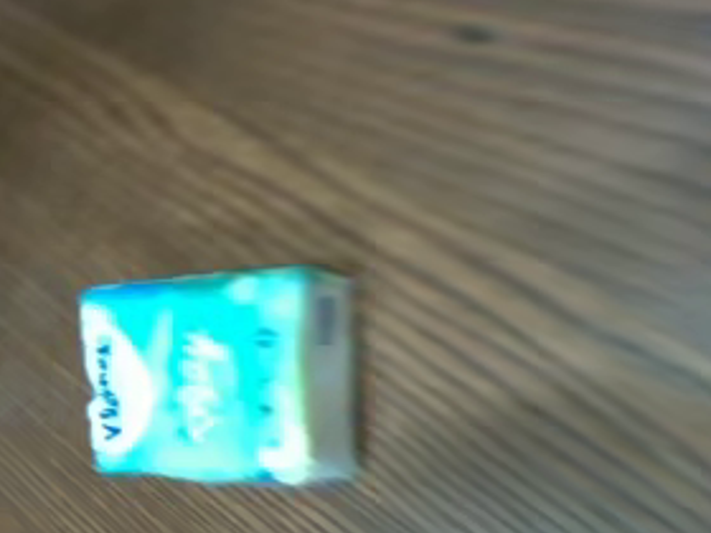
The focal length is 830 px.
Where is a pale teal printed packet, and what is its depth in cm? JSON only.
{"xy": [214, 348], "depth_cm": 20.2}
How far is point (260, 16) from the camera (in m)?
0.22
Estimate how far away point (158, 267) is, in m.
0.25
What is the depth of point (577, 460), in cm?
19.0
